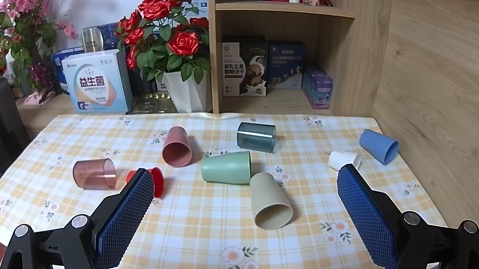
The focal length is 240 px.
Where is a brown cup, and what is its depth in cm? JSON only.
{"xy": [177, 150], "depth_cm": 58.9}
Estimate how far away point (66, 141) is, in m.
0.618
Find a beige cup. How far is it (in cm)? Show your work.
Pixel: (269, 197)
Edges: (251, 204), (287, 196)
Span in the image = sqrt((287 - 251)^2 + (204 - 196)^2) = 37 px
Real span: about 6.6 cm
Depth = focal length * real span / span in the image = 240 * 6.6 / 37 = 42.8 cm
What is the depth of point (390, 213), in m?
0.068
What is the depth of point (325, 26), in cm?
87.0
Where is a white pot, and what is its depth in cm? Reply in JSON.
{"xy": [190, 98], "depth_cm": 74.8}
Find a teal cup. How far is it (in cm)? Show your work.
Pixel: (228, 167)
Edges: (226, 153), (226, 183)
Span in the image = 183 - 153 = 30 px
Real span: about 6.5 cm
Depth = focal length * real span / span in the image = 240 * 6.5 / 30 = 52.0 cm
